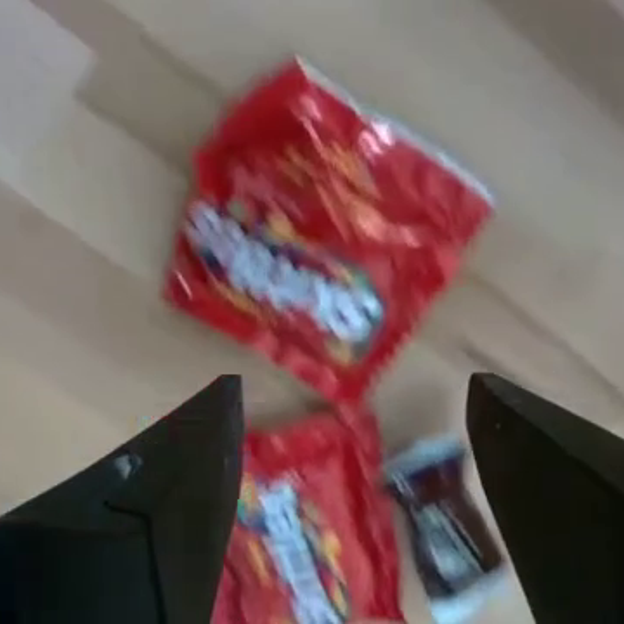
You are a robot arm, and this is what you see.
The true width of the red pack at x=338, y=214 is 7.2 centimetres.
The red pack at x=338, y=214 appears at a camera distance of 14.5 centimetres.
